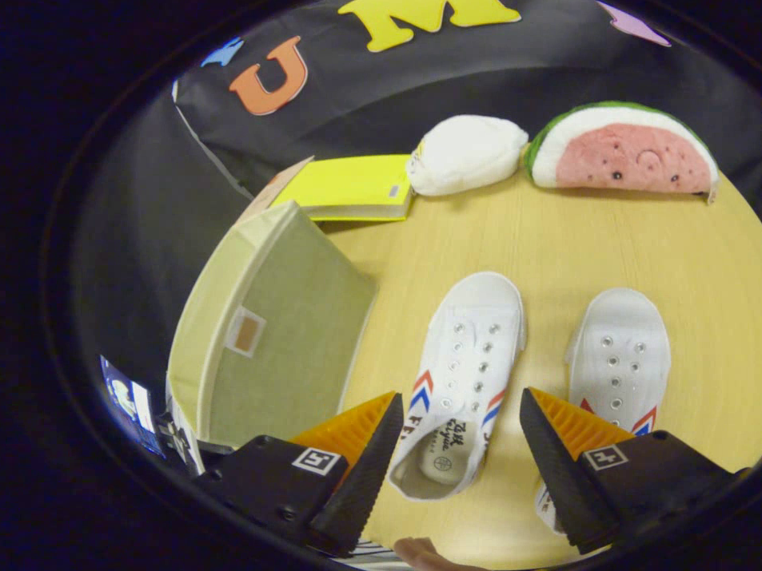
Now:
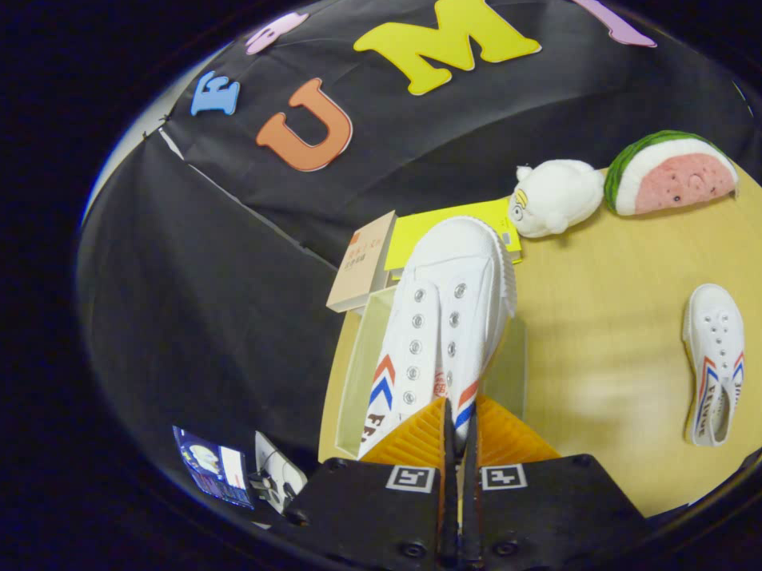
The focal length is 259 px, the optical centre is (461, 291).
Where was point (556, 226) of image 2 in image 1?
[441, 181]
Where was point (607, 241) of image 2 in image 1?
[509, 212]
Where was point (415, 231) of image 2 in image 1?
[322, 175]
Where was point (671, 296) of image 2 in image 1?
[569, 292]
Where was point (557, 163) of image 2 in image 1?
[475, 118]
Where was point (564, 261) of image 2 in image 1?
[449, 226]
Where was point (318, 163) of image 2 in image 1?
[269, 108]
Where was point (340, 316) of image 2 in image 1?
hidden
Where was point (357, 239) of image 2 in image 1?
[274, 181]
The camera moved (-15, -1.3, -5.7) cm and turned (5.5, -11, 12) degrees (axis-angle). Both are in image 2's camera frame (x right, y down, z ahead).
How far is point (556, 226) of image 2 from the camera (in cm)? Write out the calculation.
In image 1: (441, 181)
Lens distortion: too large to triangulate
Depth by eye ≈ 40.4 cm
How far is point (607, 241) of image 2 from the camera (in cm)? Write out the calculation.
In image 1: (509, 212)
Lens distortion: too large to triangulate
Depth by eye ≈ 39.8 cm
